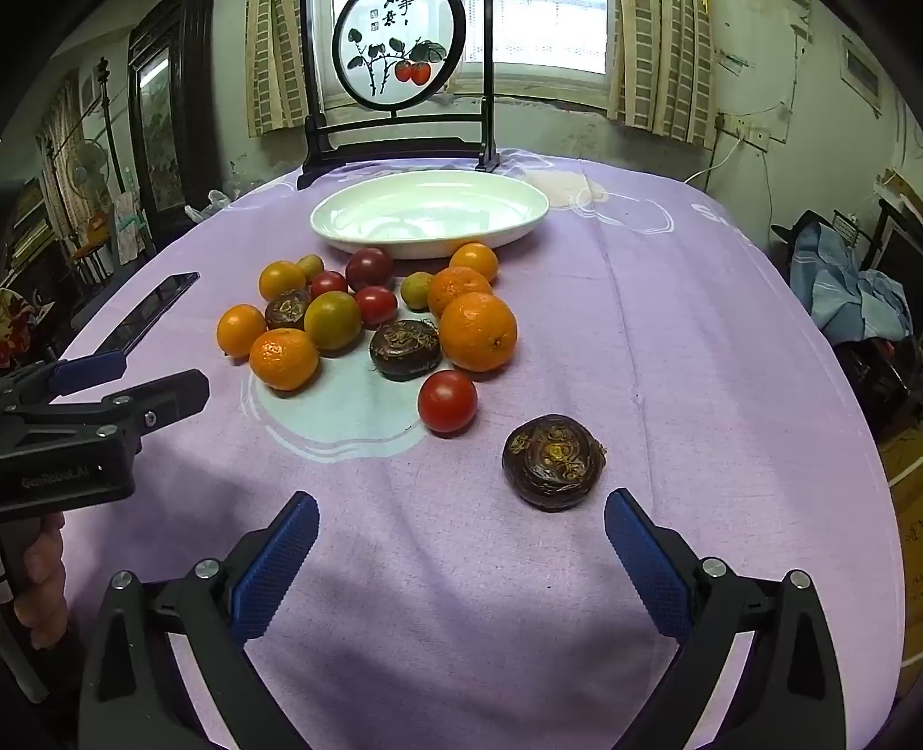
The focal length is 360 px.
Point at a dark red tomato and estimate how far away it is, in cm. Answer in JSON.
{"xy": [447, 402], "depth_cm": 17.0}
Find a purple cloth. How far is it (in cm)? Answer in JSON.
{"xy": [447, 615], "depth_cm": 12.1}
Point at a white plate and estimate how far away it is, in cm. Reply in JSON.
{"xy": [411, 214], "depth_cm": 37.5}
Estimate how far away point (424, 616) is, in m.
0.121
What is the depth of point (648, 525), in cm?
8.2
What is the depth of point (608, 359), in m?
0.218
